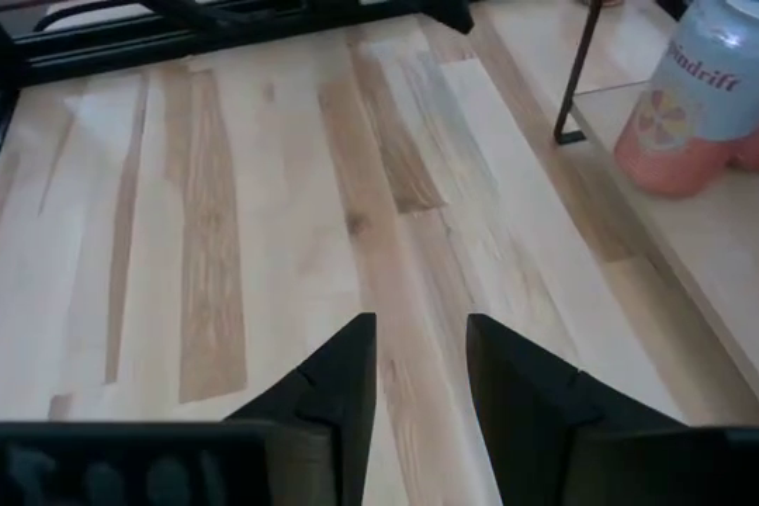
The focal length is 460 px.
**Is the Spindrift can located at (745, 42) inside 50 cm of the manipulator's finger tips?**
Yes

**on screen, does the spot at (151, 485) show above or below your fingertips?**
Below

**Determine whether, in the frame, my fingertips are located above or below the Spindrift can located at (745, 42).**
Below

